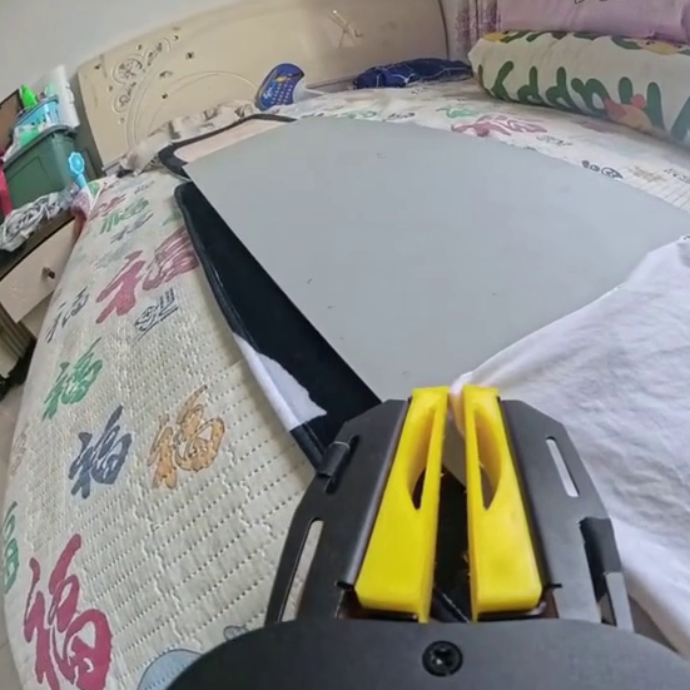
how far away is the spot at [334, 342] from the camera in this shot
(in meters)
0.346 m.
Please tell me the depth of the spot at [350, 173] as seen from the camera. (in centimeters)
71.3 cm.
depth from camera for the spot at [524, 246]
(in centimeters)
38.8 cm.
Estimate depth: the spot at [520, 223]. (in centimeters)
43.0 cm.
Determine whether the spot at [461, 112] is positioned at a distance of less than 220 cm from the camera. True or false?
True.
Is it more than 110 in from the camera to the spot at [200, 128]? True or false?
False.
